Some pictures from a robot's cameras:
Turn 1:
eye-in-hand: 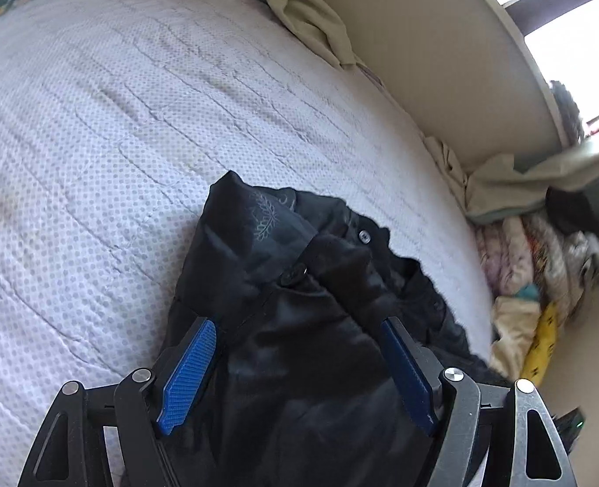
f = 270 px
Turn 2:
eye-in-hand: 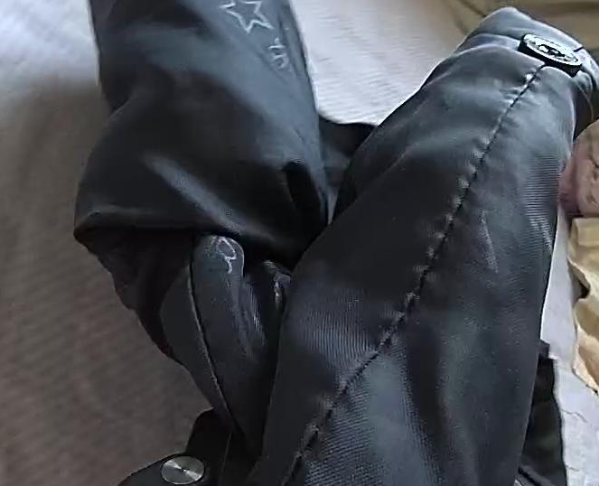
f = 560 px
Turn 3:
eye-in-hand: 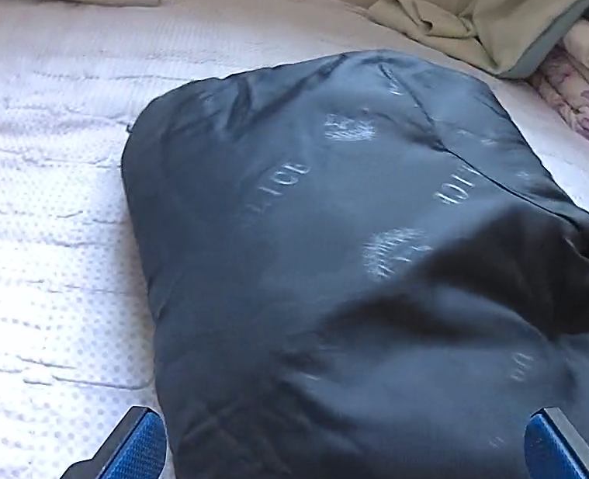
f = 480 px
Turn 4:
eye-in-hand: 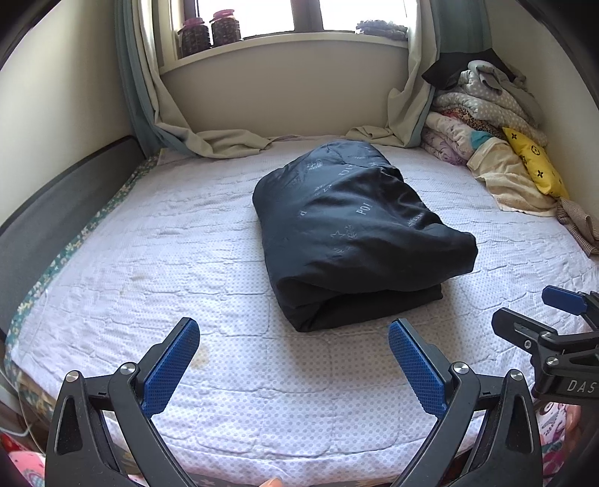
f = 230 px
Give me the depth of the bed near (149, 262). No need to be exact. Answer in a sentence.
It's about 407 millimetres away.
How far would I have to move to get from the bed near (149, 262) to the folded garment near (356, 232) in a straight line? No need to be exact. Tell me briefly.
Close to 401 millimetres.
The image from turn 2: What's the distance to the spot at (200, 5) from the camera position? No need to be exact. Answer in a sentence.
The depth is 128 millimetres.
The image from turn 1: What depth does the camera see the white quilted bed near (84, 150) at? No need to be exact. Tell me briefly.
Depth: 167 millimetres.
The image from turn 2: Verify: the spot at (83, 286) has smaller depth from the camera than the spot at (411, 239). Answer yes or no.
no
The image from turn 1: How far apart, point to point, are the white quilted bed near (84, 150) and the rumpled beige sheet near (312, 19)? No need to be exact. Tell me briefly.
Best guess: 651 millimetres.
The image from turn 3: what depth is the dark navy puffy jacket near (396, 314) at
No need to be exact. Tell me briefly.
Depth: 158 millimetres.
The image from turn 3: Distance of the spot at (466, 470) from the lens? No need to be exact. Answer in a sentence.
That's 124 millimetres.
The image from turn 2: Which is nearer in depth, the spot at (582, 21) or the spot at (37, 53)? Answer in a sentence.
That would be the spot at (37, 53).
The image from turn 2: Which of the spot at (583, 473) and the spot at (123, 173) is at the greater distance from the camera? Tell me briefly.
Looks like the spot at (583, 473).
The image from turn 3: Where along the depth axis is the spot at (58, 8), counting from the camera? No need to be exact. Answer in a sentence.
It's 585 millimetres away.
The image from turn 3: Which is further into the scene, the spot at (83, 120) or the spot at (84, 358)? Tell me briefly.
The spot at (83, 120).
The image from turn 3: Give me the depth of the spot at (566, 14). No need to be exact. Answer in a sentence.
The depth is 722 millimetres.
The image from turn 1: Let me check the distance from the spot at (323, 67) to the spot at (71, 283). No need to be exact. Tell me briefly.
Around 609 millimetres, point to point.
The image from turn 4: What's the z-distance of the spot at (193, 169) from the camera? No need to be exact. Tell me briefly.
Around 817 millimetres.
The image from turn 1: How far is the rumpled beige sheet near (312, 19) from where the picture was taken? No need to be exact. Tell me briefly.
Depth: 518 millimetres.
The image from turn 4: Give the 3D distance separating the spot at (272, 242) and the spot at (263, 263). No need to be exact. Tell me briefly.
About 96 millimetres, straight-line.
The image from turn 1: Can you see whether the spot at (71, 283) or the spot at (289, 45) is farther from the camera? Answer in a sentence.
It would be the spot at (289, 45).
